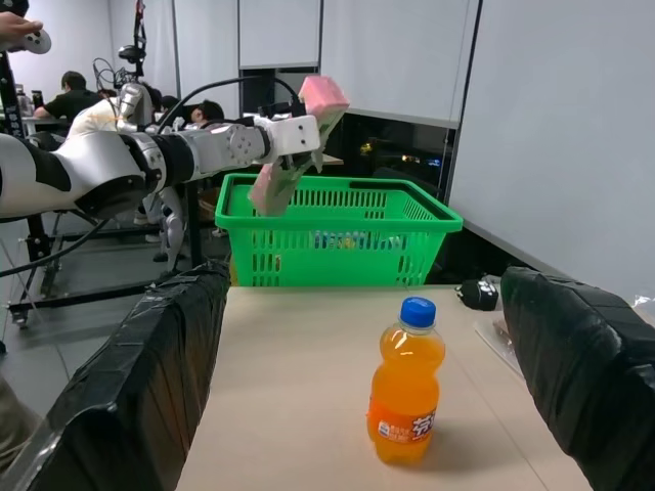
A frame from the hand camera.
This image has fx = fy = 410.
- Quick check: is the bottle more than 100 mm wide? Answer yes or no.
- no
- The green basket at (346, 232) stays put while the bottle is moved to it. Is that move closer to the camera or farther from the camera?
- farther
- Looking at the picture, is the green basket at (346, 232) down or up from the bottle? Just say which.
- up
